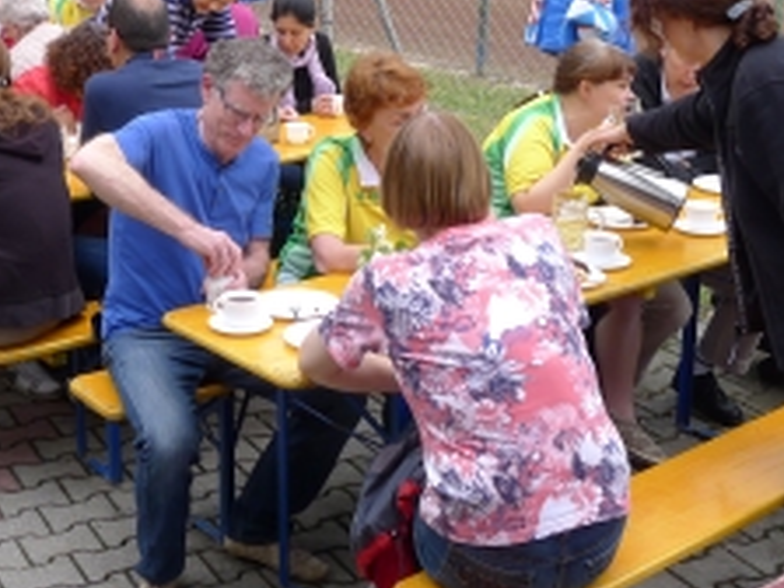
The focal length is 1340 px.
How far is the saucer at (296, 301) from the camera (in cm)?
365.2
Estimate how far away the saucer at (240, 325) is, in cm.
350.1
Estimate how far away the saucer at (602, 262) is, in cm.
392.6
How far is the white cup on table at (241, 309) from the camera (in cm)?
353.7
